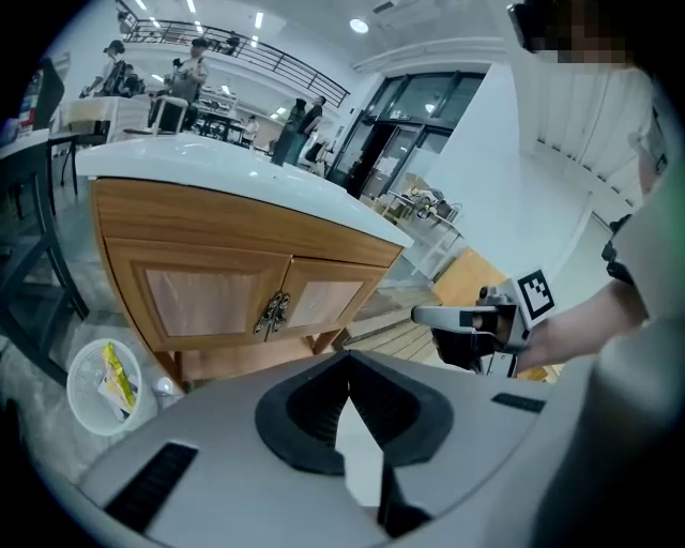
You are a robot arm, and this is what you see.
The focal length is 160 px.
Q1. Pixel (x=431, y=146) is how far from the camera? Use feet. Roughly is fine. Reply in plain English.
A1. The distance from the camera to pixel (x=431, y=146) is 9 feet.

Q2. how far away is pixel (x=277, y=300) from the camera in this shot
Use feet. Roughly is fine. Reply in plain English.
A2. Judging by eye, pixel (x=277, y=300) is 1 foot from the camera.

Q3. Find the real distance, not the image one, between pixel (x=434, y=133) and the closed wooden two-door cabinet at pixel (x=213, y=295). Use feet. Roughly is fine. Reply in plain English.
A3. The segment joining pixel (x=434, y=133) and the closed wooden two-door cabinet at pixel (x=213, y=295) has a length of 14 feet.

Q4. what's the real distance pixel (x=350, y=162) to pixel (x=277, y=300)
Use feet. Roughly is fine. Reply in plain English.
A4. Measured in 3D, the distance from pixel (x=350, y=162) to pixel (x=277, y=300) is 16 feet.

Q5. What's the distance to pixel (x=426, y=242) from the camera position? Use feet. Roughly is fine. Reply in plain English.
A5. The distance between the camera and pixel (x=426, y=242) comes out to 7 feet.

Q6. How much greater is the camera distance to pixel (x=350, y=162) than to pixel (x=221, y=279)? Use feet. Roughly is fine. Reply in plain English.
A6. In this image, pixel (x=350, y=162) is behind pixel (x=221, y=279) by roughly 12 feet.

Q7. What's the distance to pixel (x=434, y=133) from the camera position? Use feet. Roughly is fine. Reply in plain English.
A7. The distance from the camera to pixel (x=434, y=133) is 8 feet.

